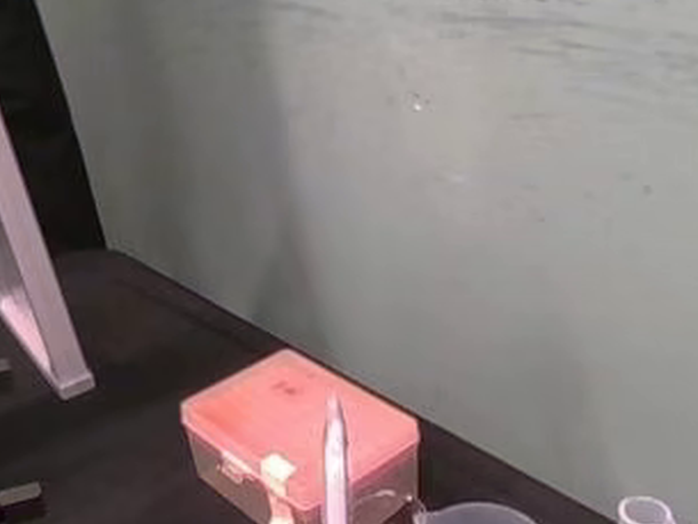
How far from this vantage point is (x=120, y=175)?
145.2 cm

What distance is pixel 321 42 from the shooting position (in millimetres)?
946

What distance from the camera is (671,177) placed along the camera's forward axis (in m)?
0.69

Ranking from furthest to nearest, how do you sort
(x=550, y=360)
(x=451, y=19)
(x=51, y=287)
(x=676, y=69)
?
(x=550, y=360), (x=451, y=19), (x=676, y=69), (x=51, y=287)

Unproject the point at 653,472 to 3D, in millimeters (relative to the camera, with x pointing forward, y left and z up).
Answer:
(811, -273, -190)

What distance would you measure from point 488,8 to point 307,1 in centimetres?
24.2

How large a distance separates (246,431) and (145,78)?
0.88m

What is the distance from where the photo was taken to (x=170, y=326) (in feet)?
2.35

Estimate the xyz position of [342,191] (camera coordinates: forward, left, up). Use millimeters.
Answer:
(1015, 9, 77)

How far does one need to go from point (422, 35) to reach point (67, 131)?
0.40 metres

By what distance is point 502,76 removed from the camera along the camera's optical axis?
2.566 feet

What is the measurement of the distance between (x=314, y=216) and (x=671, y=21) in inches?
20.22

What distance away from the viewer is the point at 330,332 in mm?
1144

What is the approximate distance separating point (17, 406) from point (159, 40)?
27.03 inches

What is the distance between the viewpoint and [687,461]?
77.6cm

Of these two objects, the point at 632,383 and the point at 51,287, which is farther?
the point at 632,383

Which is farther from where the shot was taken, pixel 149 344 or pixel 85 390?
pixel 149 344

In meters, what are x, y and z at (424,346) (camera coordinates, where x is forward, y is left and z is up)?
(1.005, -0.083, -0.095)

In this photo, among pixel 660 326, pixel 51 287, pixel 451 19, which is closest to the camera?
pixel 51 287

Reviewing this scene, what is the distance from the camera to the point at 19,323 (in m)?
0.71

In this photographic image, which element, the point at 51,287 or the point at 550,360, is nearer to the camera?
the point at 51,287

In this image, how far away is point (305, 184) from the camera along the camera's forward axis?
1064 mm

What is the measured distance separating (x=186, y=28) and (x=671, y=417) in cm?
73.3
